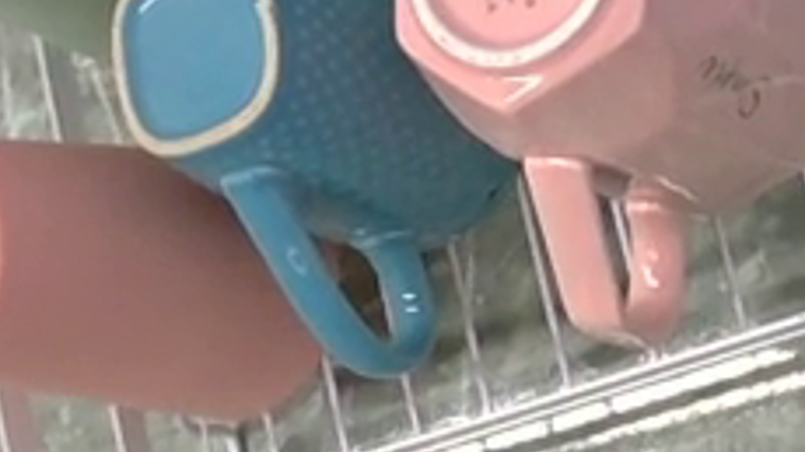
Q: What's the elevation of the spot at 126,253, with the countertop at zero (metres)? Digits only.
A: 0.136
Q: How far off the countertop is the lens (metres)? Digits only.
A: 0.408
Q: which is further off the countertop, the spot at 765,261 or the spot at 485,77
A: spot at 485,77
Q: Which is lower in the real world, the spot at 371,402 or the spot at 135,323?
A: spot at 371,402
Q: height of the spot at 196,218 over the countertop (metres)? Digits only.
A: 0.108
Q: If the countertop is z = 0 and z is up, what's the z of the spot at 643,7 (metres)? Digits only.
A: 0.155
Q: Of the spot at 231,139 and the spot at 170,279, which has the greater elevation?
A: spot at 231,139
